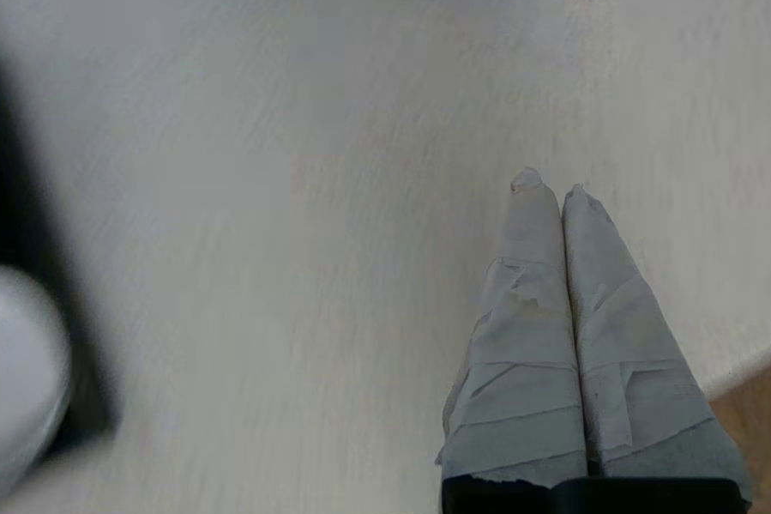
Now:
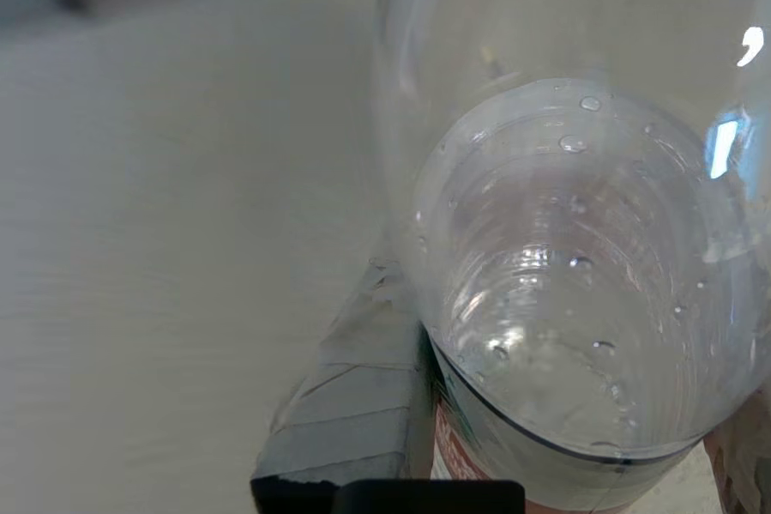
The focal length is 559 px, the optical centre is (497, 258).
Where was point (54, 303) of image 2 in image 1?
out of view
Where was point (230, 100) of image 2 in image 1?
out of view
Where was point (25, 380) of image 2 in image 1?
out of view
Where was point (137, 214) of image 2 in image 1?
out of view
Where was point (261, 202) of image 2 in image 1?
out of view
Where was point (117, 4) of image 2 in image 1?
out of view
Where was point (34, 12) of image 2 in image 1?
out of view
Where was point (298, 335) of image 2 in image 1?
out of view
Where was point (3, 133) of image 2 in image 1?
out of view
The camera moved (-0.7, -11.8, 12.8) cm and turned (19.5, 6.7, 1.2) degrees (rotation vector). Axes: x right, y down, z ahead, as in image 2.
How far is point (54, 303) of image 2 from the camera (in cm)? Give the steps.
In image 1: out of view, so can't triangulate
Depth by eye ~ 23.2 cm
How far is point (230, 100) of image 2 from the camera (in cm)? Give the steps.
In image 1: out of view, so can't triangulate
Depth by eye ~ 29.2 cm
